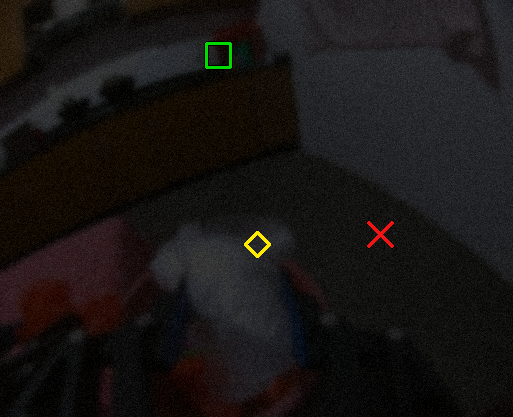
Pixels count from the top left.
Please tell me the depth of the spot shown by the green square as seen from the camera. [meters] I'd estimate 1.82 m.
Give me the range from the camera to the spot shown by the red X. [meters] Roughly 1.00 m.
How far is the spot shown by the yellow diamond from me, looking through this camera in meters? It's 0.11 m away.
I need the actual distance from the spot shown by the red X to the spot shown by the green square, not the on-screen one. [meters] Around 1.99 m.
